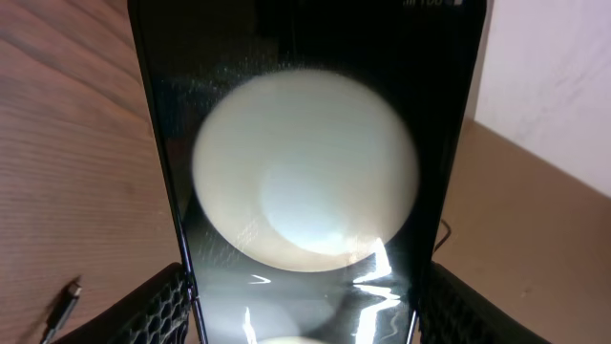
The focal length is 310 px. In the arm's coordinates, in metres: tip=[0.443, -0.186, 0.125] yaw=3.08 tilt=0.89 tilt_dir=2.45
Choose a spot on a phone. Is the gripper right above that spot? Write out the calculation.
Phone: at (305, 172)
Going straight down, the gripper lands at: (304, 282)
Error right in the image ≈ 0.012 m
Error up in the image ≈ 0.035 m
Image right, in the arm's axes = (cos(yaw), sin(yaw)) = (cos(3.08), sin(3.08)) = (-0.998, 0.062)
Image up, in the arm's axes = (-sin(yaw), cos(yaw)) = (-0.062, -0.998)
Move = error right × image right + error up × image up = 0.012 × (-0.998, 0.062) + 0.035 × (-0.062, -0.998) = (-0.014, -0.034) m
Goal = tip + move = (0.443, -0.186) + (-0.014, -0.034) = (0.429, -0.220) m
Length of the move = √((-0.014)² + (-0.034)²) = 0.037 m
Lined up (within 0.02 m)? 0.037 ≥ 0.02, so no
